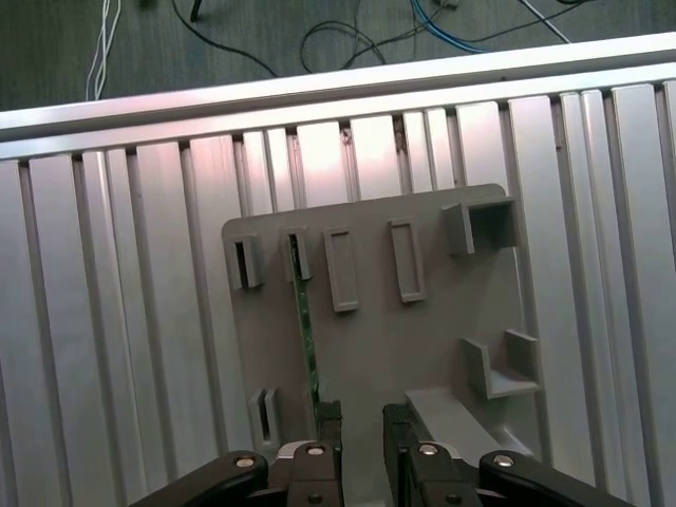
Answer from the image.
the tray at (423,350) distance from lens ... 301 millimetres.
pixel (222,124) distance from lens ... 308 millimetres.
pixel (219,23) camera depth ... 1142 millimetres.
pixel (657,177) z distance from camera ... 310 millimetres.
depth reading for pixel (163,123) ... 308 millimetres.
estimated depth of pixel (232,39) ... 1142 millimetres.
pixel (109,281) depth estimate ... 307 millimetres.
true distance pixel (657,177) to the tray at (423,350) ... 219 millimetres.
